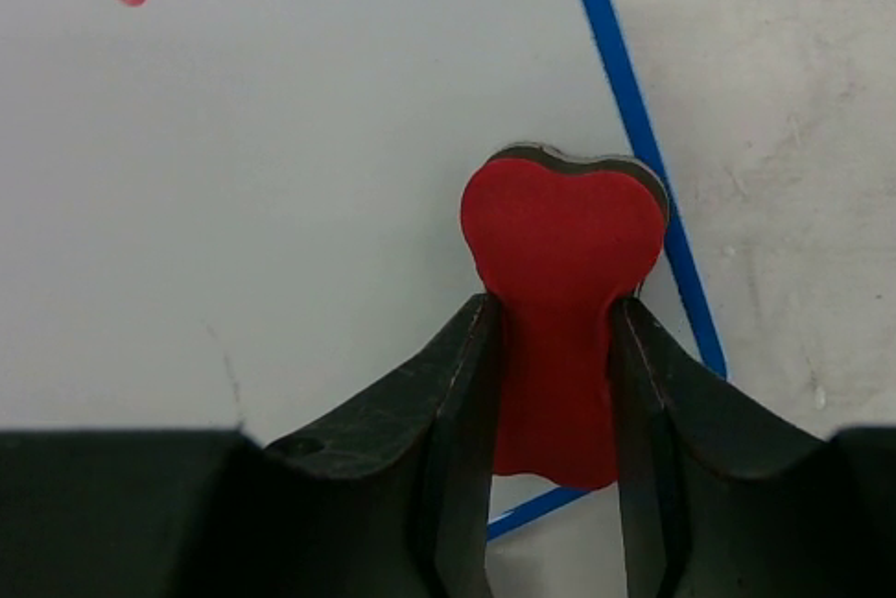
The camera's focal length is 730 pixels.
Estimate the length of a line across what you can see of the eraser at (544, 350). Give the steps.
Actual size ≈ 6.5 cm
Edge pixels: (526, 472), (572, 162)
Size in the image = √((572 − 526)² + (472 − 162)²) = 313 px
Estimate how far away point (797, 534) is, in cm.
4.0
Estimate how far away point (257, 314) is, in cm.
14.7
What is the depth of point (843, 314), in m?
0.21
